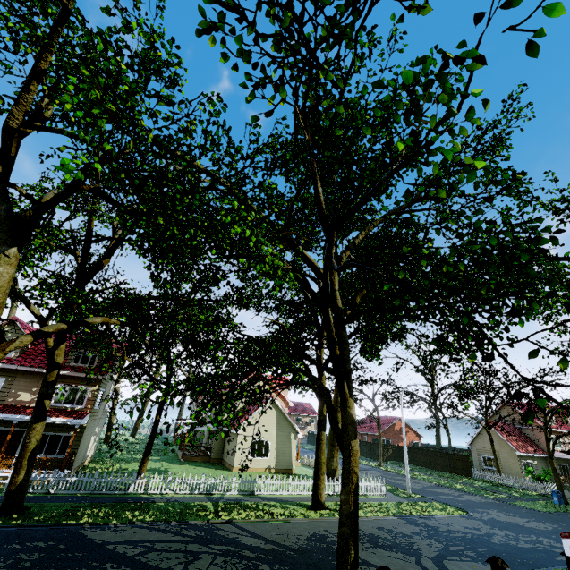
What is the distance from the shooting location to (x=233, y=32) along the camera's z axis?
11.9 feet

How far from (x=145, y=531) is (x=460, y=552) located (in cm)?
1381

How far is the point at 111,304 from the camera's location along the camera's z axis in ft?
50.0

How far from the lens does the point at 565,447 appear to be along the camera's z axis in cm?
3628

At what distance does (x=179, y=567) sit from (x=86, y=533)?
478cm

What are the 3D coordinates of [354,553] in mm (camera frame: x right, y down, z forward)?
(1925, 7401, 7903)

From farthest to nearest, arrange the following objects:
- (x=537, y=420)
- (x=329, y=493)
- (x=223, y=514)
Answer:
(x=537, y=420)
(x=329, y=493)
(x=223, y=514)

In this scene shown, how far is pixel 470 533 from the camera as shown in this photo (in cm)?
1541

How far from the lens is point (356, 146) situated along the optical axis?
9107 millimetres

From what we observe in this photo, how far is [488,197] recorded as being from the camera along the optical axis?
4.80 m

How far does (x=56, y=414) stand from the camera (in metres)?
18.2

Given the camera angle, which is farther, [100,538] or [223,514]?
[223,514]

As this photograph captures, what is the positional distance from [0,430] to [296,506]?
19.1 metres

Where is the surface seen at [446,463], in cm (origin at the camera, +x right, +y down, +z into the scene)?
(2134, 2371, 3794)

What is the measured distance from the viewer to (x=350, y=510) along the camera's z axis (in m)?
8.34

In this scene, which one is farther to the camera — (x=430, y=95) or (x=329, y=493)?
(x=329, y=493)

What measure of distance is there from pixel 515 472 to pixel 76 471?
45.1 m

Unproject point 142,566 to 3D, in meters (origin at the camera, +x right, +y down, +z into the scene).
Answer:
(-4.63, 9.18, 9.35)

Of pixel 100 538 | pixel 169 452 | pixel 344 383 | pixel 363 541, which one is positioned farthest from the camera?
pixel 169 452

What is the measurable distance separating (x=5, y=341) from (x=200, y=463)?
2667cm

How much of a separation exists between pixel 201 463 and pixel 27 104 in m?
30.7

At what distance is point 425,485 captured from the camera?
28585mm

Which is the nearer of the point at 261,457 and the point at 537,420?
the point at 261,457
